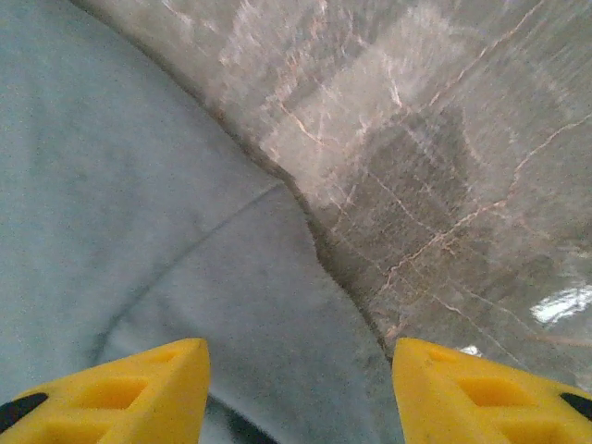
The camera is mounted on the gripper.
[request] Give me the depth of pixel [535, 278]. [inches] A rough figure will do. Spell it out.
[reply] four inches
[request] is pixel [485, 258] behind pixel [73, 169] depth-wise
[reply] no
[request] the depth at pixel [52, 129]? [inches] A rough figure will do. Spell it out.
[reply] five inches
[request] Let me know the depth of pixel [134, 202]. [inches] A rough figure will do. Spell it out.
[reply] five inches
[request] Range to pixel [407, 172]? [inches] A rough figure will do. Spell it out.
[reply] four inches
[request] Depth to pixel [85, 160], please. [inches] A rough figure will do. Spell it out.
[reply] five inches
